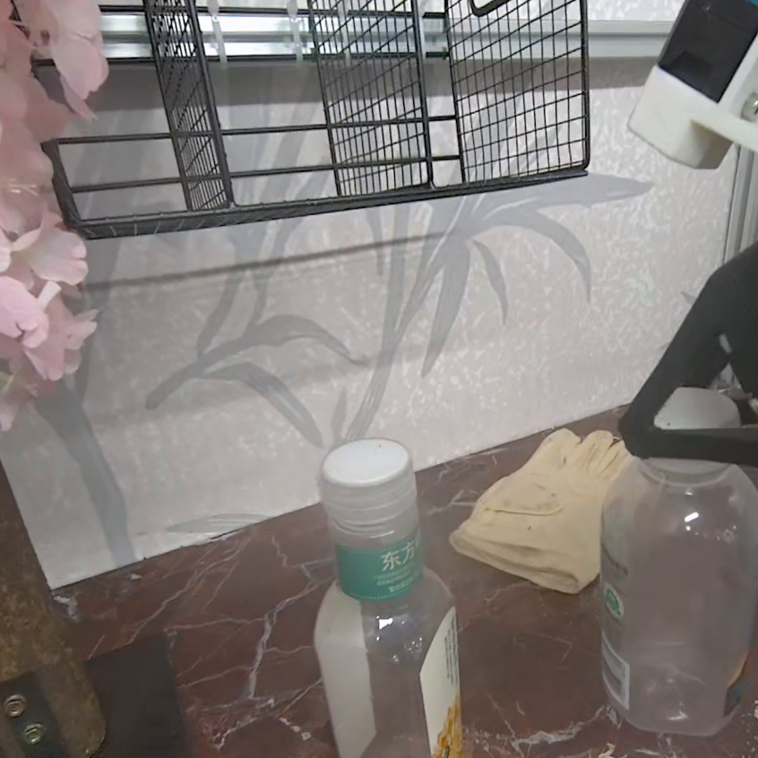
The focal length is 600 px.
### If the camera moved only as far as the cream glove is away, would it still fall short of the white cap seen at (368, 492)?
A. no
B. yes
A. no

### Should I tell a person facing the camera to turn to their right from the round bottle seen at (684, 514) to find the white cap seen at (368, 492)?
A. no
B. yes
B. yes

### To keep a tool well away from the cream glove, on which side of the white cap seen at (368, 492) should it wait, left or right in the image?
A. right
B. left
B. left

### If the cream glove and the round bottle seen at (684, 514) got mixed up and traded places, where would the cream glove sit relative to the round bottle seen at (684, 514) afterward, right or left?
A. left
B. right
B. right

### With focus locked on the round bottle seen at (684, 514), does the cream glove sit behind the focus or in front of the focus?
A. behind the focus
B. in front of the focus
A. behind the focus

